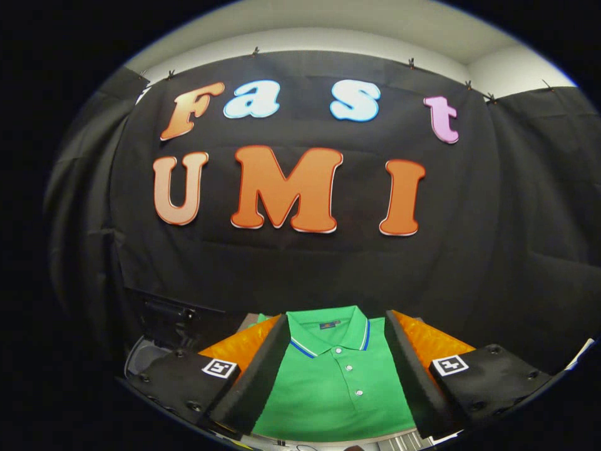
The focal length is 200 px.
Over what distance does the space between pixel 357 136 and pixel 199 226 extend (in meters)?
0.712

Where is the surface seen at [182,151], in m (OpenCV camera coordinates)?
(-0.523, -0.350, 0.692)

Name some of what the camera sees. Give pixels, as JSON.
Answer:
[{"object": "washing machine", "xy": [167, 319]}, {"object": "green polo shirt", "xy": [336, 382]}]

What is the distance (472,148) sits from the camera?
596 millimetres

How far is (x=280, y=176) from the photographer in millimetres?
679

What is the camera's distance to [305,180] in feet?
2.216

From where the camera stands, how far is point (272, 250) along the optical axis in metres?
0.721

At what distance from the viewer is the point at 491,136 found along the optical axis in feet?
1.814

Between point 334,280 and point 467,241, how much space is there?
612mm

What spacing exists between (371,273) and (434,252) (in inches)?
11.20

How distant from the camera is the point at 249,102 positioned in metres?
0.649

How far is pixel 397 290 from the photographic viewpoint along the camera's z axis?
703 millimetres

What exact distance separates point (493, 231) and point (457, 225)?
0.829 feet

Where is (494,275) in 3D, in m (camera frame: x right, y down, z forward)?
(0.895, 0.276, 0.581)

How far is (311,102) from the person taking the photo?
25.04 inches
